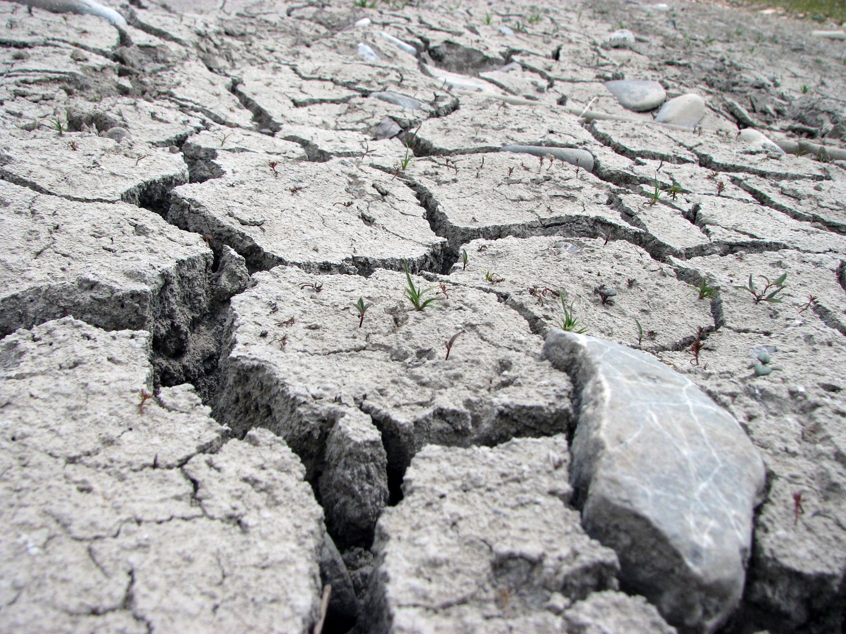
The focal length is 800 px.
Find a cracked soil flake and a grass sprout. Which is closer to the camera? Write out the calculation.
Cracked soil flake: pixel (384, 366), depth ≈ 42.5 cm
Grass sprout: pixel (417, 291), depth ≈ 48.7 cm
Depths: 42.5 < 48.7
Closer: cracked soil flake
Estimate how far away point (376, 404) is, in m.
0.400
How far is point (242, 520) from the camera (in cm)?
34.8
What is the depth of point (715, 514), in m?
0.334
